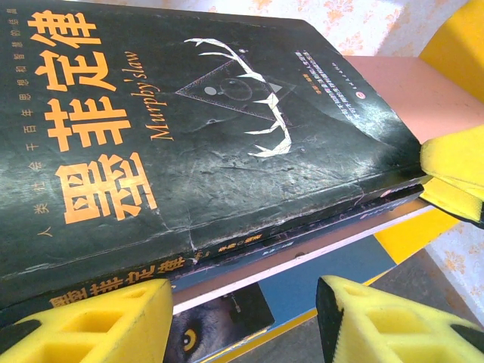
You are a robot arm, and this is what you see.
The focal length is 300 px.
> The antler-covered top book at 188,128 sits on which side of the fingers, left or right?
Left, judging by the image.
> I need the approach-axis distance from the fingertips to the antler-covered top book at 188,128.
The antler-covered top book at 188,128: 49 mm.
